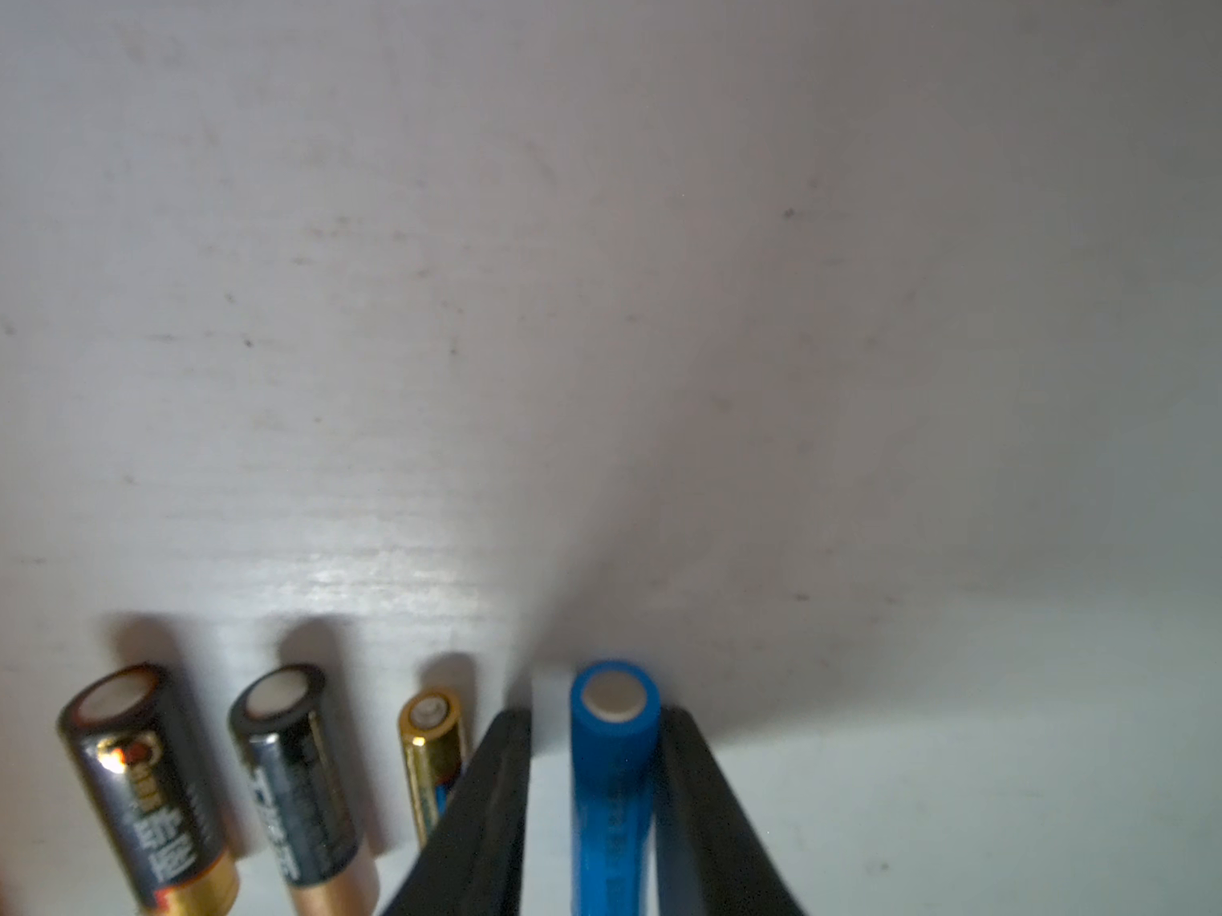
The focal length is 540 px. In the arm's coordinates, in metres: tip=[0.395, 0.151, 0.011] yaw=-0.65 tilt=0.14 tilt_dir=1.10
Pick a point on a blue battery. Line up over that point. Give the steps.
Blue battery: pixel (612, 777)
Going straight down, the gripper lands at: (583, 740)
Error right in the picture ≈ 0.004 m
Error up in the picture ≈ 0.006 m, after correcting for the viewing angle (in raw pixels, the point is below the landing spot)
Picture right, in the arm's axes = (cos(yaw), sin(yaw)) = (cos(-0.65), sin(-0.65)) = (0.796, -0.605)
Picture up, in the arm's axes = (-sin(yaw), cos(yaw)) = (0.605, 0.796)
Move = error right × picture right + error up × picture up = 0.004 × (0.796, -0.605) + 0.006 × (0.605, 0.796) = (0.007, 0.002) m
New position = tip + move = (0.395, 0.151) + (0.007, 0.002) = (0.402, 0.153) m
Distance to move = √(0.007² + 0.002²) = 0.007 m
Lined up to begin with (within 0.02 m)? 0.007 < 0.02, so yes
